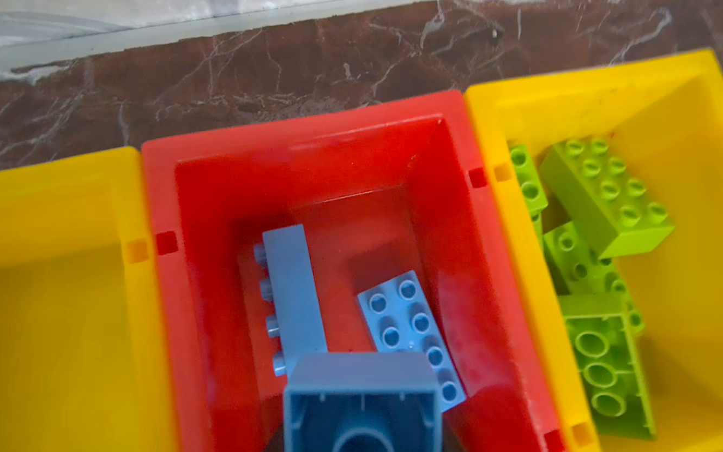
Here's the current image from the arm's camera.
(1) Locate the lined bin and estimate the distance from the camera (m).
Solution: This photo doesn't show any lined bin.
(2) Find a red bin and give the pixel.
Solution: (295, 130)
